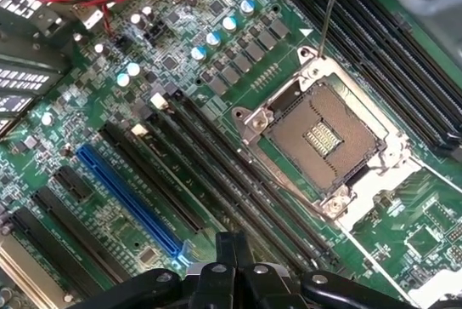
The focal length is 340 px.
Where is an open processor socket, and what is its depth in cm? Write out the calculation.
Location: (323, 136)
Opposite edges: (278, 182), (371, 98)
Size in pixels = sqrt((371 - 278)^2 + (182 - 98)^2) = 125 px
Actual size: about 7.8 cm
Depth = focal length * actual size / size in pixels = 340 * 7.8 / 125 = 21.2 cm
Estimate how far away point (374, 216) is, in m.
0.212
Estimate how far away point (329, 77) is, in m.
0.209
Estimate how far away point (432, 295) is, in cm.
16.2
